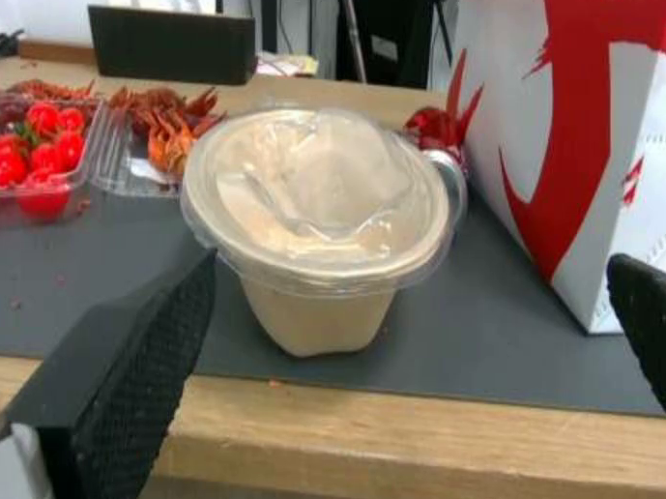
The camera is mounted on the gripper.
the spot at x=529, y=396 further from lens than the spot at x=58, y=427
Yes.
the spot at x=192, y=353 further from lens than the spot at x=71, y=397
Yes.
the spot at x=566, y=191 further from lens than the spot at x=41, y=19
No.
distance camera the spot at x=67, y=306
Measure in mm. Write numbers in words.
Two hundred eighty-five millimetres.
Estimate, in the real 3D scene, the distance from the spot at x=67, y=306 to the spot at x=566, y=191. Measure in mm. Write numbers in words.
Three hundred eleven millimetres.
